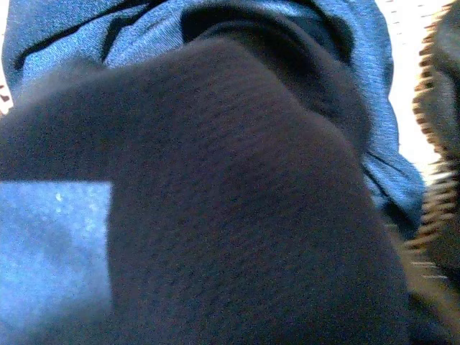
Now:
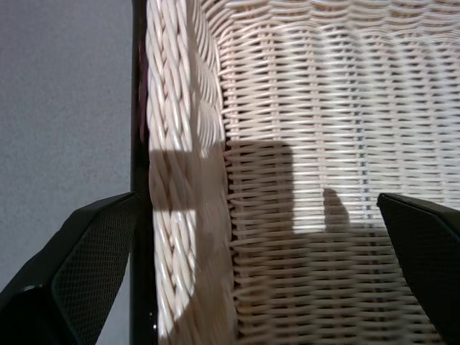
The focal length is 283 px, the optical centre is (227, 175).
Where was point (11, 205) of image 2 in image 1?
out of view
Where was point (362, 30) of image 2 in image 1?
out of view
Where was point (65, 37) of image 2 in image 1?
out of view
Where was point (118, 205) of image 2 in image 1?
on the gripper
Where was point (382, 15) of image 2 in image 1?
out of view
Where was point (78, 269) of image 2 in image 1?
on the gripper
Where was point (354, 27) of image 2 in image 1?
out of view
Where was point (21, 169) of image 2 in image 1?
out of view
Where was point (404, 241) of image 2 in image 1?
on the gripper
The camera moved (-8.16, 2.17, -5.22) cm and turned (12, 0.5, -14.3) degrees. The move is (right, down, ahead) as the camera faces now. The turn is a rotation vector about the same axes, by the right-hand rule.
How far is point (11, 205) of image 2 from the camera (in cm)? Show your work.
In image 1: out of view, so can't triangulate
Depth ≈ 49.3 cm
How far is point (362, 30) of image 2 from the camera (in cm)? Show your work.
In image 1: out of view, so can't triangulate
Depth ≈ 17.4 cm
